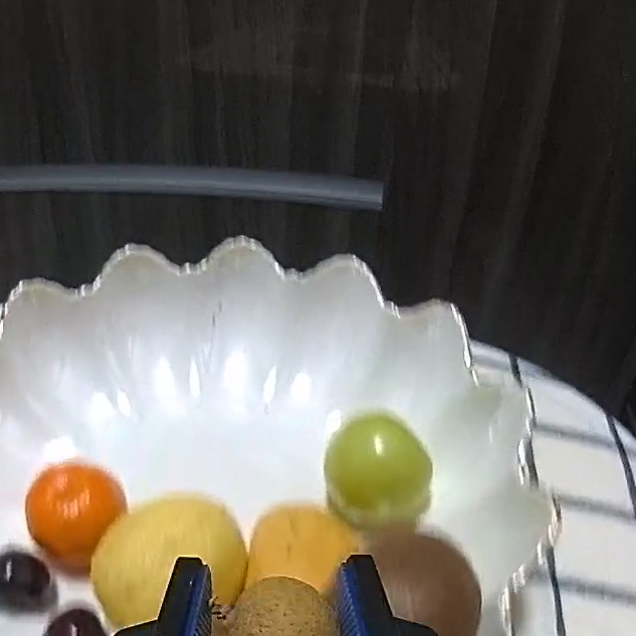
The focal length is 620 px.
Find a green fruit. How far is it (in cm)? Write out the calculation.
Pixel: (376, 462)
Endpoints: (324, 475), (431, 463)
Size in pixels = sqrt((431 - 324)^2 + (475 - 463)^2) = 108 px
True size: about 4.6 cm
Distance = focal length * true size / size in pixels = 620 * 4.6 / 108 = 26.4 cm
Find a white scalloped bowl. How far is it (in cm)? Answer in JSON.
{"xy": [214, 376], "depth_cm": 34.5}
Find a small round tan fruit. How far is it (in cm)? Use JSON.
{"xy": [281, 625], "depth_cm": 11.1}
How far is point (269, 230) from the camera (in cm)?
77.4
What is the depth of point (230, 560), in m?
0.219
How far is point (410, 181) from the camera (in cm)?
70.0
